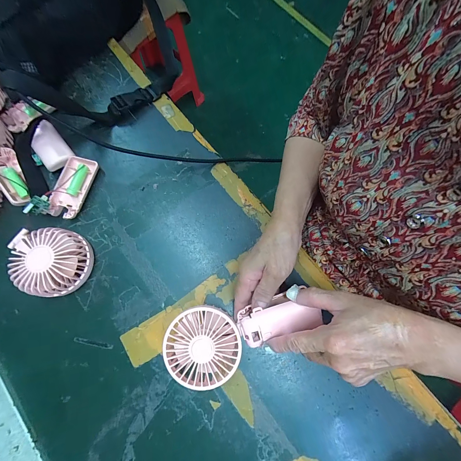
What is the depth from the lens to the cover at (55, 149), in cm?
35.8
